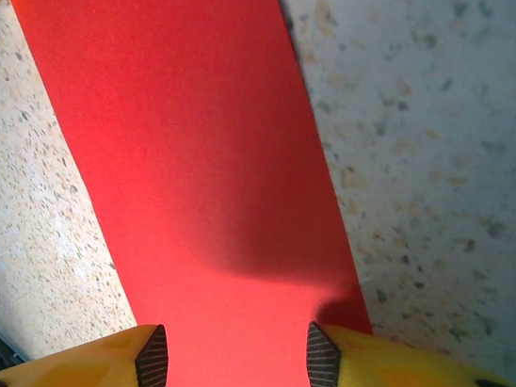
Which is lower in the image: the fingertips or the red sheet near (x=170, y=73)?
the fingertips
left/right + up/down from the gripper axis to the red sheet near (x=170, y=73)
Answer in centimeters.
1.7 cm left and 6.1 cm up
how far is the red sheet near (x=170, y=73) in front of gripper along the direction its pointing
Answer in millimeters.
29 mm
